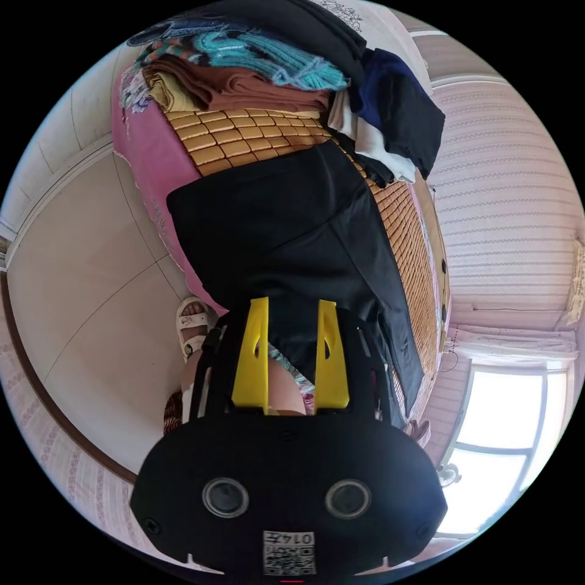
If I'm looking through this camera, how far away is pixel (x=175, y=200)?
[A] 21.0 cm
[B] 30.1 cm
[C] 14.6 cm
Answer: [C]
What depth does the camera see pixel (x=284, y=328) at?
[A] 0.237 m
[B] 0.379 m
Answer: [A]
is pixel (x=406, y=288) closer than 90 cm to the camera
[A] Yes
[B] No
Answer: [A]
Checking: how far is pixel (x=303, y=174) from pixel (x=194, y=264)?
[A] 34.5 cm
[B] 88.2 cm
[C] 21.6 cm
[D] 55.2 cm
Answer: [C]
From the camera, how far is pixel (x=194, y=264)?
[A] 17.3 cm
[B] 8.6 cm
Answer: [A]
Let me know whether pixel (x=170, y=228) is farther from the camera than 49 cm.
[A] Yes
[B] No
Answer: [B]
